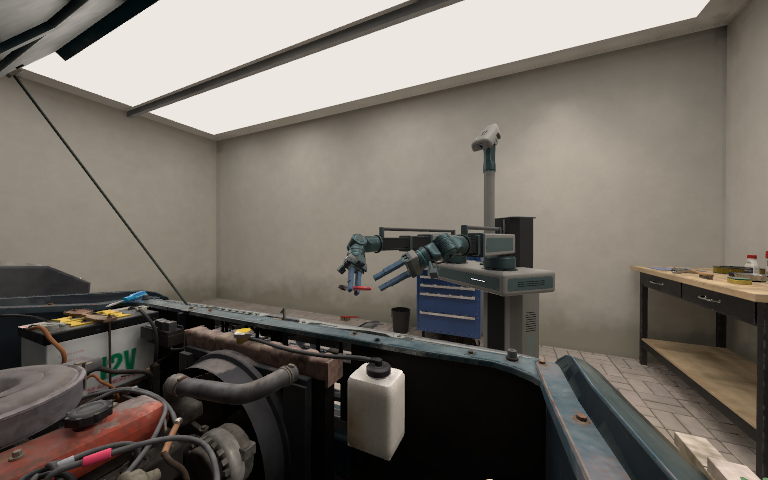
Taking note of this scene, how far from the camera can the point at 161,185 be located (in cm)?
444.6

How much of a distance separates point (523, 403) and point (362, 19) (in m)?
2.859

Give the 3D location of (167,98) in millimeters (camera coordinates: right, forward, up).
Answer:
(-2824, 3597, 1845)

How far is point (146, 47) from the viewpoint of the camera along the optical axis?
104.85 inches

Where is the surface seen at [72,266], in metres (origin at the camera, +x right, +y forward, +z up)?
(-4.012, 3.552, -0.341)

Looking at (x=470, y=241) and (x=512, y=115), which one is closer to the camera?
(x=470, y=241)

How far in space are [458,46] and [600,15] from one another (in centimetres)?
113.0

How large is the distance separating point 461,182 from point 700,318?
2.500m

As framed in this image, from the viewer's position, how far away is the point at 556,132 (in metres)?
2.914

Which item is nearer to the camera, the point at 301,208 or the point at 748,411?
the point at 748,411

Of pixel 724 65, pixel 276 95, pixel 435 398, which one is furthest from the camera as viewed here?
pixel 276 95

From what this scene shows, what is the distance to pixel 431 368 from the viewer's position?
0.624 m

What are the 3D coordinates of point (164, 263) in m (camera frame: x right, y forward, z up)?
(-3.573, 4.490, -0.383)

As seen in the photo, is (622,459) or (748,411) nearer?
(622,459)

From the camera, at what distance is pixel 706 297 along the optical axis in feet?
5.498

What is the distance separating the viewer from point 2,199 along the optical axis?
3063 millimetres

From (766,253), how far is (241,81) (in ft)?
15.853

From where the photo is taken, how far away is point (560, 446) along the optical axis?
1.349ft

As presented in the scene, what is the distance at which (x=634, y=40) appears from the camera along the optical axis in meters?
2.568

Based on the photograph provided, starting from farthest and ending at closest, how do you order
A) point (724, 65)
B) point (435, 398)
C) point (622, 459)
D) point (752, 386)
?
point (724, 65), point (752, 386), point (435, 398), point (622, 459)

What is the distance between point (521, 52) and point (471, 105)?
2.260 ft

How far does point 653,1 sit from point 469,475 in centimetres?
339.1

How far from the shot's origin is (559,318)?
2.908m
